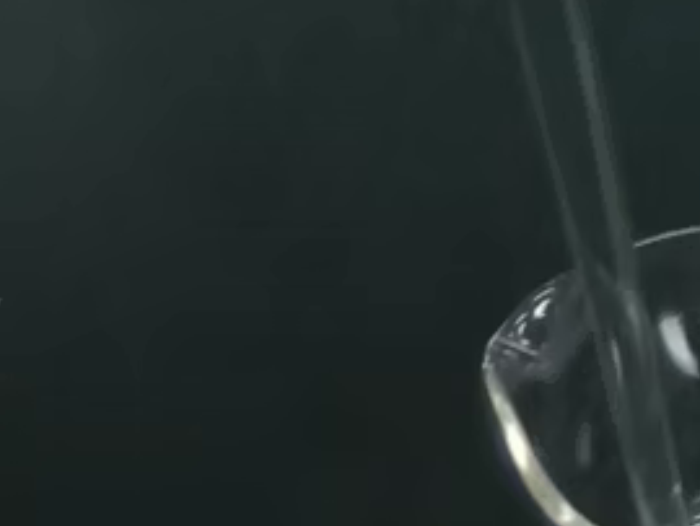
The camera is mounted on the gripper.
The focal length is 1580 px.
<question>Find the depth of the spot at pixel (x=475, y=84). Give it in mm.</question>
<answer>455</answer>
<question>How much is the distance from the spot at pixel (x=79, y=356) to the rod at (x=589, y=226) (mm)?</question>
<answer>142</answer>
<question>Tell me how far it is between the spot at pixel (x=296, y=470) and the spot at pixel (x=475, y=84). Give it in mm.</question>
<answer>129</answer>
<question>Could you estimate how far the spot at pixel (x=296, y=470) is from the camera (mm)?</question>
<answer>392</answer>
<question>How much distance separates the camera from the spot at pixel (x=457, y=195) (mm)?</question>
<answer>432</answer>
